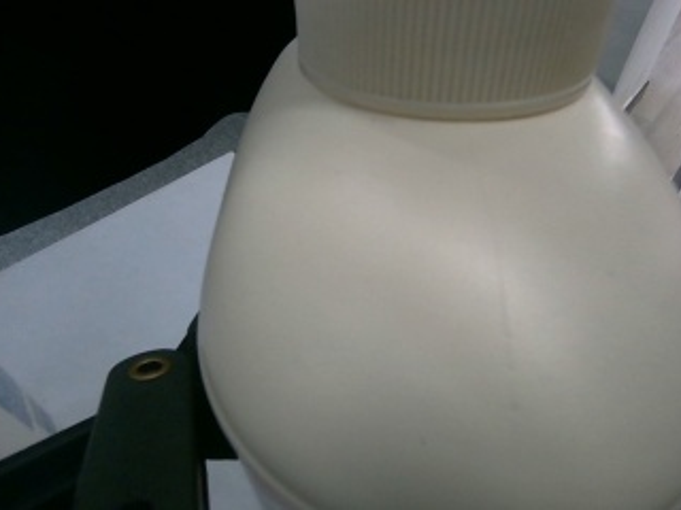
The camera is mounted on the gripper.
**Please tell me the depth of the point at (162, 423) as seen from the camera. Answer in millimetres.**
68 mm

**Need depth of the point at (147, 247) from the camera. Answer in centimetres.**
44.1 cm

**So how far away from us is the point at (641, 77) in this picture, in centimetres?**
176.2 cm

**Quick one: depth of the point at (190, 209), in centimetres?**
47.7 cm

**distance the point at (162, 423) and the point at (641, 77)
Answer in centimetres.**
220.5 cm

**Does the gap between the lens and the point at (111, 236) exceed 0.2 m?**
yes

